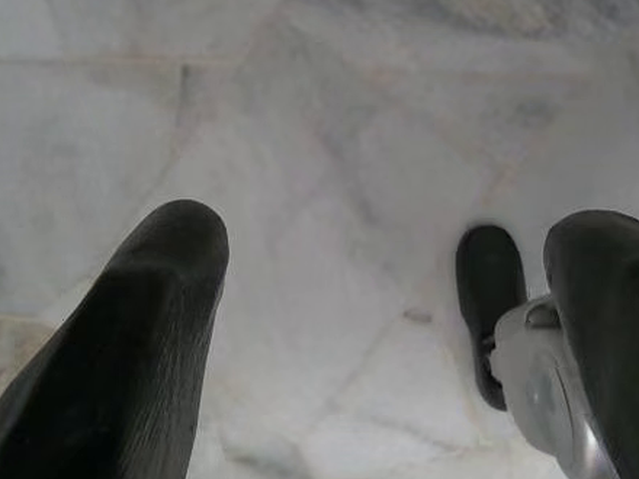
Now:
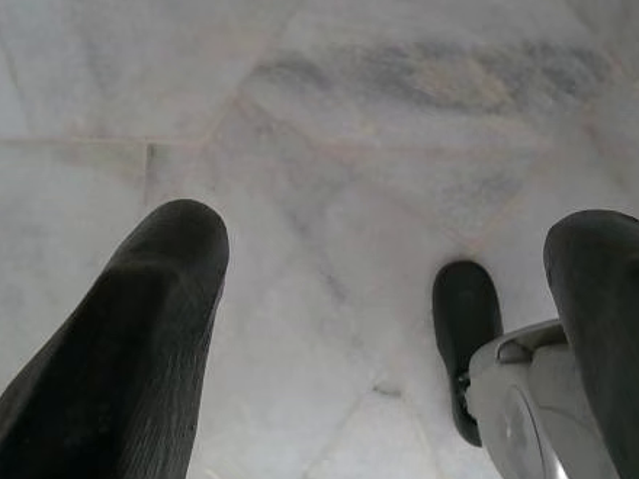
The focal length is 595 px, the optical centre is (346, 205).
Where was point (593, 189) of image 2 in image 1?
[632, 116]
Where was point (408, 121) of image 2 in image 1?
[445, 44]
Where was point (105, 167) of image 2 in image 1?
[138, 88]
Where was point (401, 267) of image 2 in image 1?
[434, 192]
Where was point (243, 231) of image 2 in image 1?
[276, 153]
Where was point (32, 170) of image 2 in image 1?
[65, 90]
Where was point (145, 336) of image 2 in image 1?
on the gripper
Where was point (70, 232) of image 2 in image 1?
[101, 153]
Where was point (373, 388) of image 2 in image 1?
[403, 313]
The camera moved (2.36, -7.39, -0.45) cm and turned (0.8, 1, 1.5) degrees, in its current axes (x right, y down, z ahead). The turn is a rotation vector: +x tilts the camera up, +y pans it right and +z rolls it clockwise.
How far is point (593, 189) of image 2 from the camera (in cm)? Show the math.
Same point in image 1: (632, 116)
Lens distortion: small
With the camera's turn undone = (632, 116) rotated by (-0.8, -1, -1.5) degrees = (616, 118)
Disparity in y = 118 - 189 = -71 px
Pixels from centre = 118 - 205 = -87 px
Depth = (focal length * move down - pixels from centre * move ahead) / disparity = (595 * (-7.39) - (-87) * (-0.45)) / (-71) = (-4397.05 - 39.15) / (-71) = -4436.2 / (-71) = 62.5 cm
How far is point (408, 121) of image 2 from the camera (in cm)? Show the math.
Same point in image 1: (445, 44)
Lens distortion: small
With the camera's turn undone = (445, 44) rotated by (-0.8, -1, -1.5) degrees = (430, 51)
Disparity in y = 51 - 121 = -70 px
Pixels from centre = 51 - 205 = -154 px
Depth = (focal length * move down - pixels from centre * move ahead) / disparity = (595 * (-7.39) - (-154) * (-0.45)) / (-70) = (-4397.05 - 69.3) / (-70) = -4466.35 / (-70) = 63.8 cm
